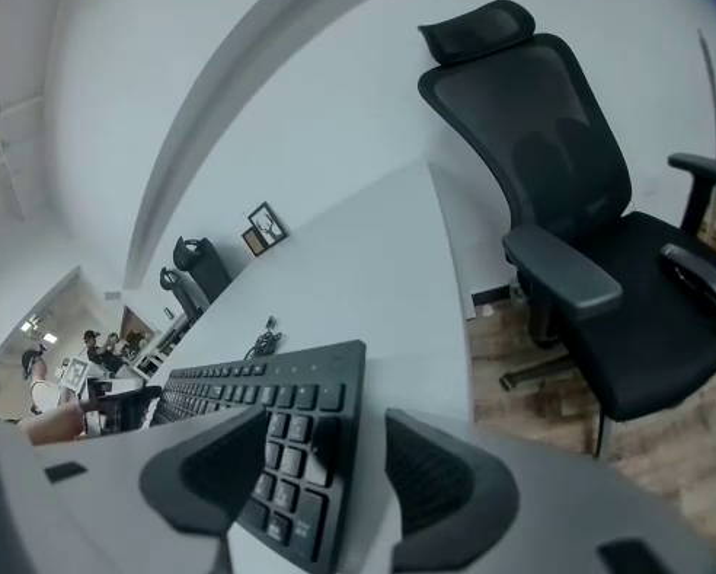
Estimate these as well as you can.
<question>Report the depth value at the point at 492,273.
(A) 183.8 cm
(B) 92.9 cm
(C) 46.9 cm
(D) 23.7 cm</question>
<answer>B</answer>
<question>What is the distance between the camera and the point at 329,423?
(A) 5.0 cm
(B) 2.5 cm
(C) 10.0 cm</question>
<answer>C</answer>
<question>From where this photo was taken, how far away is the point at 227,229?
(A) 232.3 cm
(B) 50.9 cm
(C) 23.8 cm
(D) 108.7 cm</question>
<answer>D</answer>
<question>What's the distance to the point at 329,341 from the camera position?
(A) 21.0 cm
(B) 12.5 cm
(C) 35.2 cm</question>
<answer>A</answer>
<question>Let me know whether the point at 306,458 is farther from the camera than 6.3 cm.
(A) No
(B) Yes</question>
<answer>B</answer>
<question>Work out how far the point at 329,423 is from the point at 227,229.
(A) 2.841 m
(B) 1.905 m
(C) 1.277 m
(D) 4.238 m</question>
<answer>C</answer>
